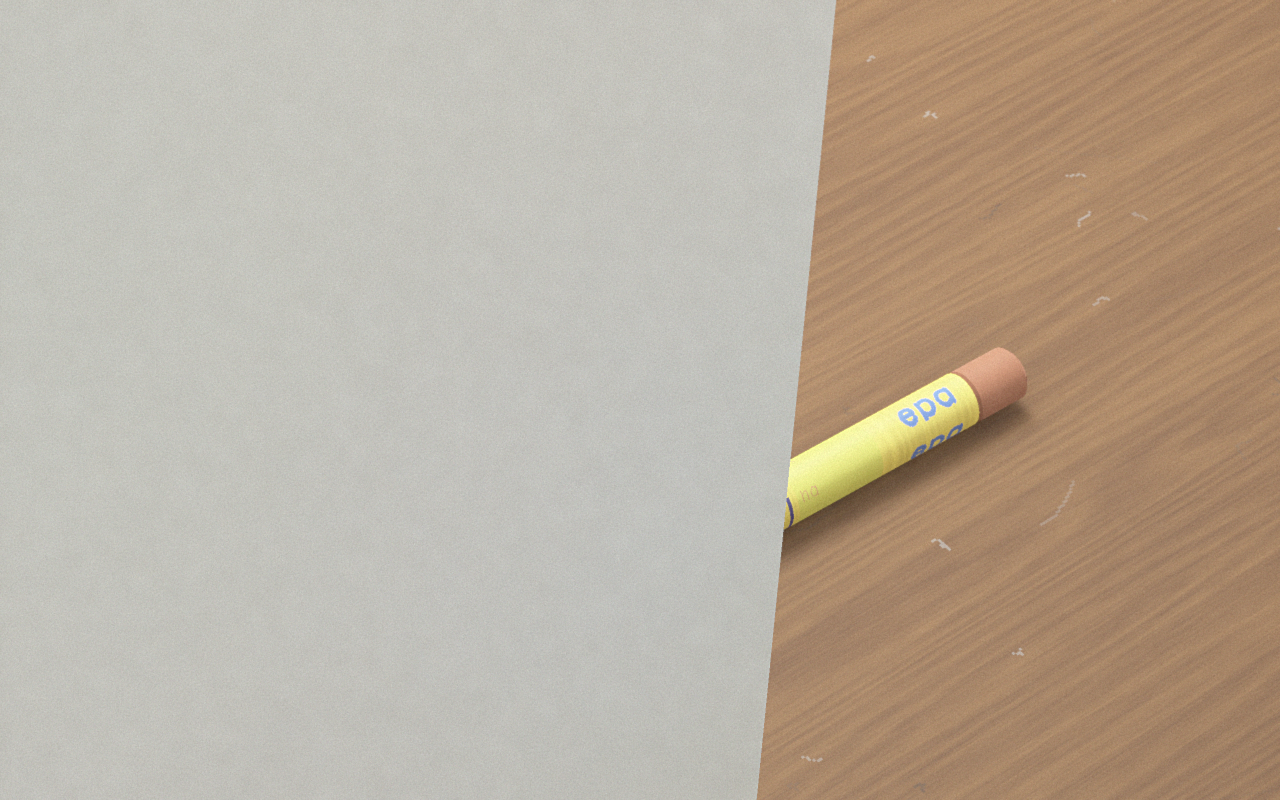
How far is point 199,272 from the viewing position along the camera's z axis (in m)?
0.40

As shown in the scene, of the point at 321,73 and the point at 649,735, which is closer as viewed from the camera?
the point at 321,73

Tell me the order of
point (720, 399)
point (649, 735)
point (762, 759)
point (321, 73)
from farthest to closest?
point (762, 759), point (649, 735), point (720, 399), point (321, 73)

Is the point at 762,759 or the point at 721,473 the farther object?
the point at 762,759

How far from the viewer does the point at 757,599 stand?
55.4 centimetres

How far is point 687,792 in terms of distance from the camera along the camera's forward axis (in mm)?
568

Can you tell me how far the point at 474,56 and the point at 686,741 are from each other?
0.539 ft

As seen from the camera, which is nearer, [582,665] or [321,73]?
[321,73]

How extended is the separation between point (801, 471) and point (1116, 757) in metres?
0.09

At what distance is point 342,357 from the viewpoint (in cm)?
43.0

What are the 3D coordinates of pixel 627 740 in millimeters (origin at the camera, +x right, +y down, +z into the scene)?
(-2, 47, 542)

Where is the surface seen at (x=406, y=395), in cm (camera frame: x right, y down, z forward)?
(-2.6, -0.1, 44.5)

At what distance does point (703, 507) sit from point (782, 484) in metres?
0.02

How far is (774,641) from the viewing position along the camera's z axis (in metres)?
0.75

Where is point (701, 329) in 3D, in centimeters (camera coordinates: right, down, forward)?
(0.8, -0.9, 49.7)

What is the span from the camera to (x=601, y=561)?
50.7 cm

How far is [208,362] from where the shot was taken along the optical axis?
40.8 centimetres

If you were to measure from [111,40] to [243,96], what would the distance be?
0.080 ft

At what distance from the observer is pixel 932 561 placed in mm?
768

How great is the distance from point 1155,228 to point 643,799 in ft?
1.04

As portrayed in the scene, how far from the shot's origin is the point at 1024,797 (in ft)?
2.38

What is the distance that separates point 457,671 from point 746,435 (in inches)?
2.28

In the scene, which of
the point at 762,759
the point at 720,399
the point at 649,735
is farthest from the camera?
the point at 762,759
